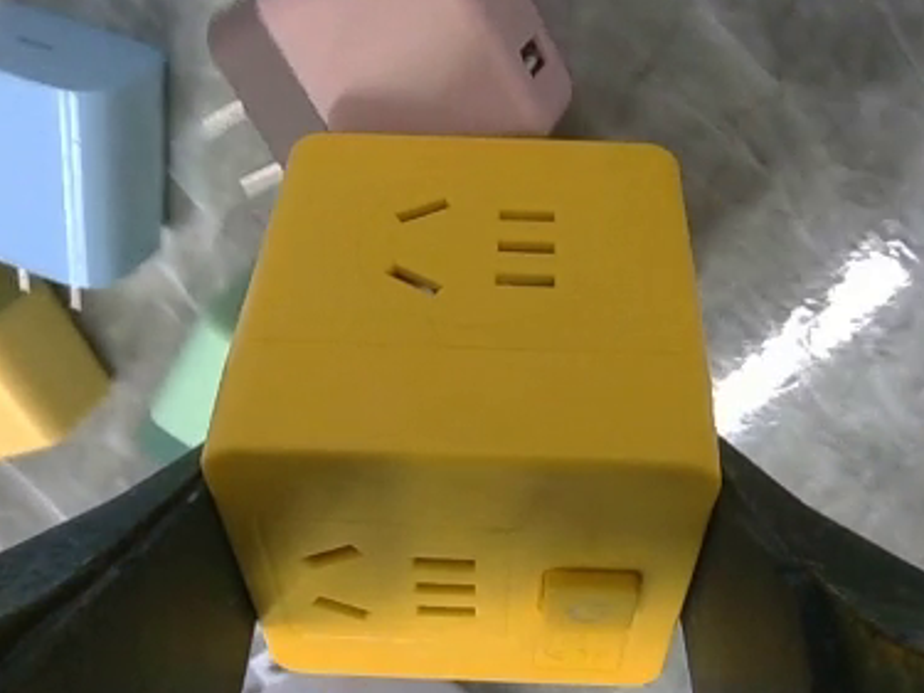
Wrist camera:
1. With fingers that open to 70 mm, is the yellow cube socket at (462, 462) too wide for the gripper to close around it?
(a) Yes (b) No
(b) No
2. Which side of the image would the mint-green cube-shaped charger at (181, 408) move toward on its way to the yellow cube socket at (462, 462), the left or the right?
(a) left (b) right
(b) right
3. The yellow cube socket at (462, 462) is staying where it is; to get the mint-green cube-shaped charger at (181, 408) there, must it go farther from the camera or closer to it?
(a) farther (b) closer
(b) closer
